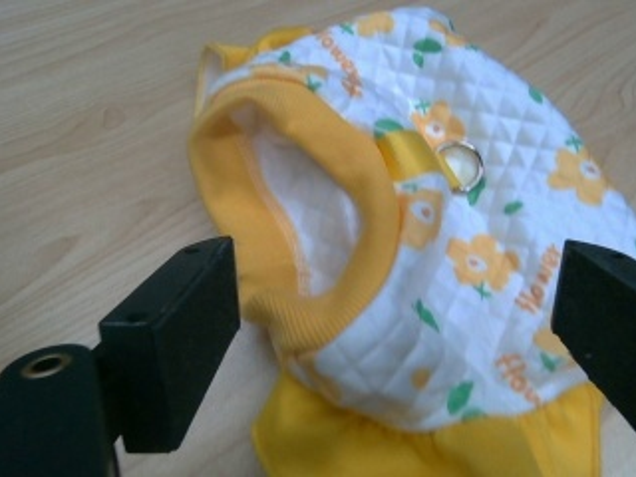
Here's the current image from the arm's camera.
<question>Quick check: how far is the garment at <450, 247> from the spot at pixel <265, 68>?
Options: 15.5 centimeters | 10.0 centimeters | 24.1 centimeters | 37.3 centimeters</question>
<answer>10.0 centimeters</answer>
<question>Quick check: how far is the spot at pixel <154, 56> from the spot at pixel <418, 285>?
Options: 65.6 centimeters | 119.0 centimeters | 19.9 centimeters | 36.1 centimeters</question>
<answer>19.9 centimeters</answer>
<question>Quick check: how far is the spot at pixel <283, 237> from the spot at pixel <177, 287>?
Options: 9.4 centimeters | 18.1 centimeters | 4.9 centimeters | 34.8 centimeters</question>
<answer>9.4 centimeters</answer>
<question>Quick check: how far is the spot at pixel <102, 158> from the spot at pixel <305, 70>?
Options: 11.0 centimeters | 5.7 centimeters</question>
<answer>11.0 centimeters</answer>
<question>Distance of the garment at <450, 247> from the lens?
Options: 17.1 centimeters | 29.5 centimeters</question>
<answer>17.1 centimeters</answer>
